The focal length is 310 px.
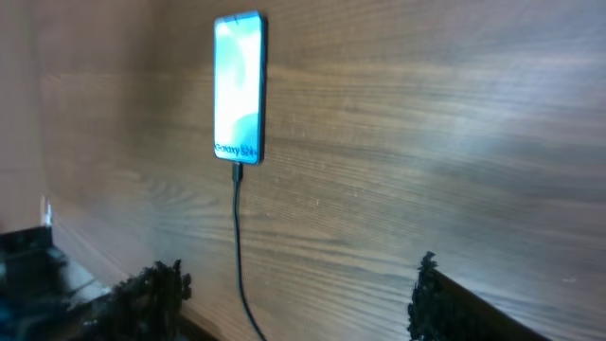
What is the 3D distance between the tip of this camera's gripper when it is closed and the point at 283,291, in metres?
0.276

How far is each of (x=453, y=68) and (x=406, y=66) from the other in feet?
0.114

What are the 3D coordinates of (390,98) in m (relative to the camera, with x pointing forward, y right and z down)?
(0.257, 0.076, -0.060)

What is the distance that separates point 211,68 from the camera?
0.378 m

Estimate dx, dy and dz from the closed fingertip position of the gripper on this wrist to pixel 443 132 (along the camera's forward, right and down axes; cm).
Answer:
(14.3, 11.1, -6.4)

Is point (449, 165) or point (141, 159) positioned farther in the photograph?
point (141, 159)

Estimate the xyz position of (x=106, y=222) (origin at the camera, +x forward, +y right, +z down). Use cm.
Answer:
(59.9, -38.1, 10.4)

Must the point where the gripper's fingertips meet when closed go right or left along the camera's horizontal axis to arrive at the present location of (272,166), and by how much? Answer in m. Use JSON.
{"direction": "left", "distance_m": 0.031}

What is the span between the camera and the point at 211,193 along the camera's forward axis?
0.403m

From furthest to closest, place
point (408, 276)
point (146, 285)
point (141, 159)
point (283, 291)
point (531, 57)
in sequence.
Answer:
1. point (141, 159)
2. point (283, 291)
3. point (408, 276)
4. point (531, 57)
5. point (146, 285)

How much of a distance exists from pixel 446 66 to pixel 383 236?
14.8 cm

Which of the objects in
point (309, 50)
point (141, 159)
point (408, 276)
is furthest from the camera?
point (141, 159)

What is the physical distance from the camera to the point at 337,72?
0.282 m

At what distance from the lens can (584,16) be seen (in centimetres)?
18.6

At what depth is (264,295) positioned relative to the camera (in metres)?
0.367

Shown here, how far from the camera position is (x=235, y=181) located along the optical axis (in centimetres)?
36.7

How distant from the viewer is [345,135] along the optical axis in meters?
0.285

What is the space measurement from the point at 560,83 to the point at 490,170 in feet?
0.222

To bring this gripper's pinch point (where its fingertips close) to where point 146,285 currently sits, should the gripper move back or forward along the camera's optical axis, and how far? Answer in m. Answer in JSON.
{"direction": "back", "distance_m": 0.019}

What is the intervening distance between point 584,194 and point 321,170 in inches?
7.67

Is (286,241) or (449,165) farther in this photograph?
(286,241)

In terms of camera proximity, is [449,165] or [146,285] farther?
[449,165]

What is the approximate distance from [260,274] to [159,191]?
22.3cm

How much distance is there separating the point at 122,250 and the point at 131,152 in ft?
0.635

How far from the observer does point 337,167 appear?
29.3cm

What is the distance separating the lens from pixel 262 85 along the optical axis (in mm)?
328

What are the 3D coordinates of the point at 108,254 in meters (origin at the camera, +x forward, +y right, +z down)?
(0.611, -0.385, 0.171)
